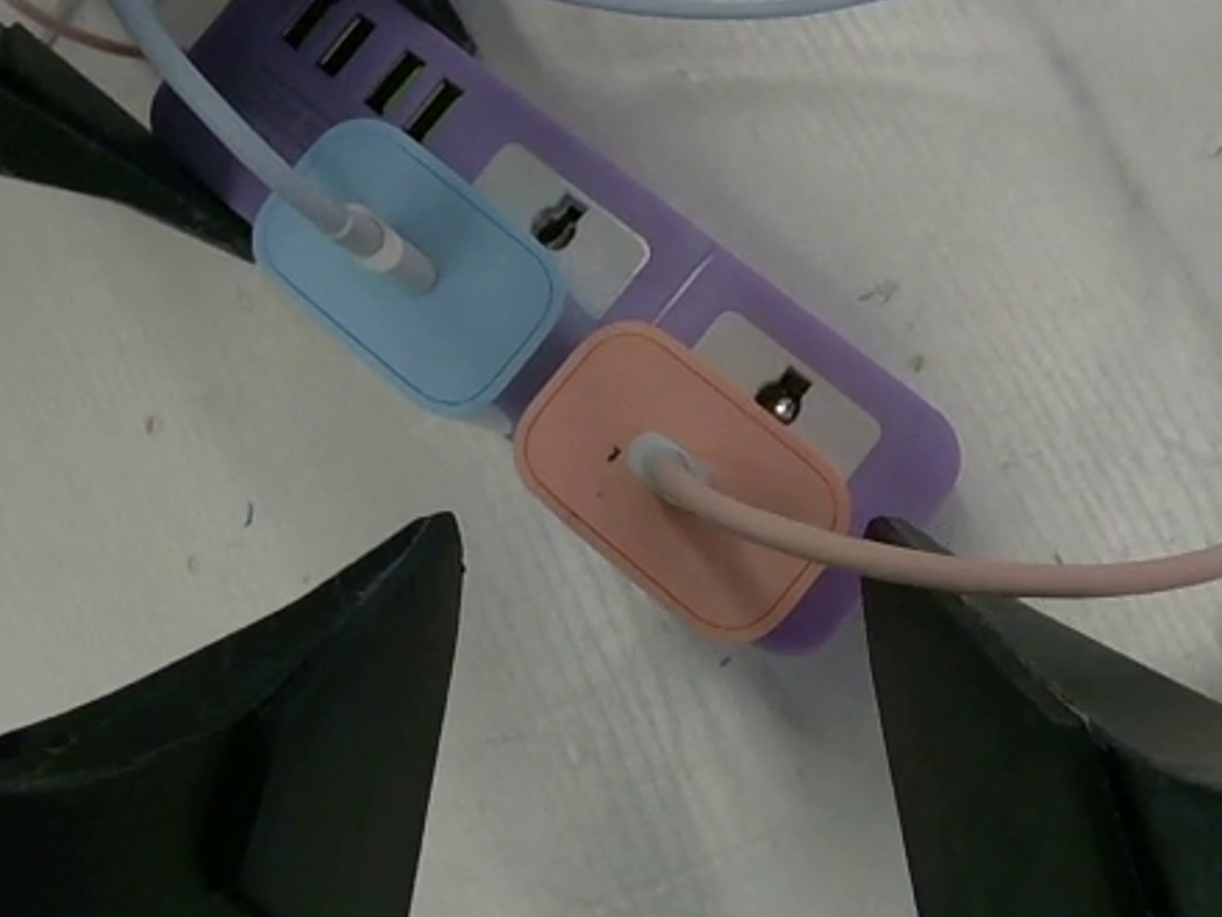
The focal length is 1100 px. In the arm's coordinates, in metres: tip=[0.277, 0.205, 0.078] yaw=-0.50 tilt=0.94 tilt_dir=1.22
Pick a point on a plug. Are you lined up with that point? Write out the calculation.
Plug: at (631, 382)
Where the gripper would land if lowered vertically: (659, 543)
Offset right in the image ≈ -0.002 m
Offset up in the image ≈ 0.022 m
Image right, in the arm's axes = (cos(yaw), sin(yaw)) = (cos(-0.50), sin(-0.50)) = (0.878, -0.479)
Image up, in the arm's axes = (-sin(yaw), cos(yaw)) = (0.479, 0.878)
Move = offset right * image right + offset up * image up = -0.002 * (0.878, -0.479) + 0.022 * (0.479, 0.878) = (0.009, 0.020) m
New position = tip + move = (0.277, 0.205) + (0.009, 0.020) = (0.286, 0.225) m
Length of the move = sqrt(0.009^2 + 0.020^2) = 0.022 m
Lined up (within 0.02 m)? 0.022 >= 0.02, so no
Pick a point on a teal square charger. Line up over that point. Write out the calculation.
Teal square charger: at (454, 345)
Where the gripper would land if lowered vertically: (659, 543)
Offset right in the image ≈ -0.025 m
Offset up in the image ≈ 0.026 m
Image right, in the arm's axes = (cos(yaw), sin(yaw)) = (cos(-0.50), sin(-0.50)) = (0.878, -0.479)
Image up, in the arm's axes = (-sin(yaw), cos(yaw)) = (0.479, 0.878)
Move = offset right * image right + offset up * image up = -0.025 * (0.878, -0.479) + 0.026 * (0.479, 0.878) = (-0.009, 0.035) m
New position = tip + move = (0.277, 0.205) + (-0.009, 0.035) = (0.268, 0.240) m
Length of the move = sqrt((-0.009)^2 + 0.035^2) = 0.036 m
Lined up before the move (within 0.02 m)? 0.036 >= 0.02, so no
